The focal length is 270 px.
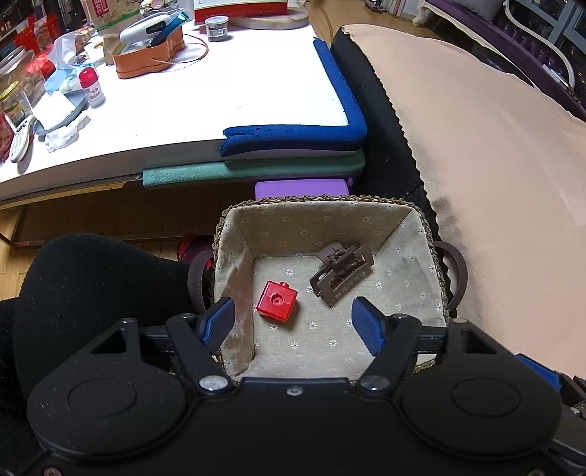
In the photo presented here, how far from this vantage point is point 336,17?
1.443 meters

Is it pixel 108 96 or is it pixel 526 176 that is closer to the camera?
pixel 526 176

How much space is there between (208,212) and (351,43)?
0.508 meters

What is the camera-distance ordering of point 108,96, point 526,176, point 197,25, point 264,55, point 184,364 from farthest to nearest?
point 197,25, point 264,55, point 108,96, point 526,176, point 184,364

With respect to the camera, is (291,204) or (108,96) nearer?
(291,204)

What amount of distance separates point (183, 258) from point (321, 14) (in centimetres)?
191.0

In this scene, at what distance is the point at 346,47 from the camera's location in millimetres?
457

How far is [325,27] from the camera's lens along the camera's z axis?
1296 mm

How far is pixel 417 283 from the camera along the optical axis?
0.939ft

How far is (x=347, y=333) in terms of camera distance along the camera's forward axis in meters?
0.313

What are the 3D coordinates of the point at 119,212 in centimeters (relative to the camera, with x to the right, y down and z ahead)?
(-48.1, -7.2, 64.0)

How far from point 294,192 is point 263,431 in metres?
0.376

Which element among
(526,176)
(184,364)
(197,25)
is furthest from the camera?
(197,25)

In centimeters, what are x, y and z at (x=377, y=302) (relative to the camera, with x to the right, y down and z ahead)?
(10.5, 8.2, 33.2)

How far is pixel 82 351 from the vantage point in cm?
6.2

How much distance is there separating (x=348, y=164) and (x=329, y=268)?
185 mm

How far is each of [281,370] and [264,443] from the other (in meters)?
0.263

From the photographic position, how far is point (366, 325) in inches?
4.65

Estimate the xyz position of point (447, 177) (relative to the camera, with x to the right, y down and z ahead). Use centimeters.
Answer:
(17.8, -7.1, 27.8)

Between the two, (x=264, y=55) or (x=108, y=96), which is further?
(x=264, y=55)

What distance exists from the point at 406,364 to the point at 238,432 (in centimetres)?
4.9

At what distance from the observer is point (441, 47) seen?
1.536ft

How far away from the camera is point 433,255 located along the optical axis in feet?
0.896
